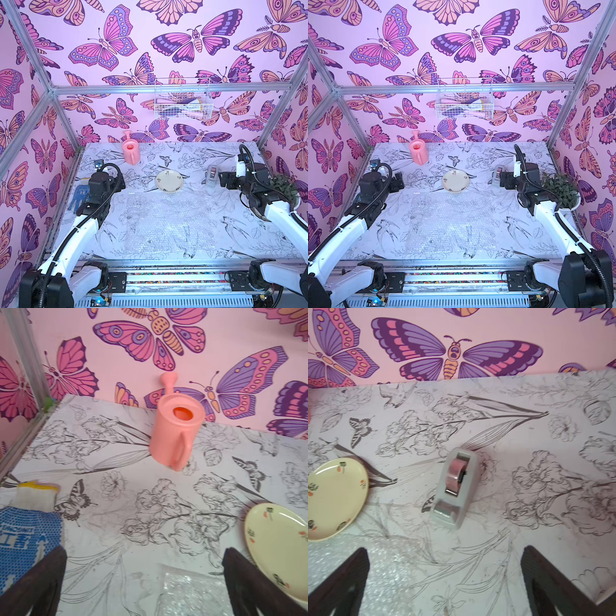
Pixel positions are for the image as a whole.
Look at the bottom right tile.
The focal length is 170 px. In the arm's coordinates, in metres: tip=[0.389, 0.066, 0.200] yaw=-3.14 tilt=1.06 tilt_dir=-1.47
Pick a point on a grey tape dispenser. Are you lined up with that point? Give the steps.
Grey tape dispenser: at (457, 489)
Going straight down, the gripper lands at: (466, 573)
Error right in the picture ≈ -0.006 m
Error up in the picture ≈ 0.101 m
Picture right, in the arm's axes = (cos(yaw), sin(yaw)) = (cos(-3.14), sin(-3.14)) = (-1.000, -0.002)
Picture up, in the arm's axes = (-sin(yaw), cos(yaw)) = (0.002, -1.000)
Move = error right × picture right + error up × picture up = -0.006 × (-1.000, -0.002) + 0.101 × (0.002, -1.000) = (0.006, -0.101) m
Goal = tip + move = (0.389, 0.066) + (0.006, -0.101) = (0.395, -0.035) m
Distance to move = √(0.006² + (-0.101)²) = 0.101 m
Lined up (within 0.02 m)? 0.101 ≥ 0.02, so no
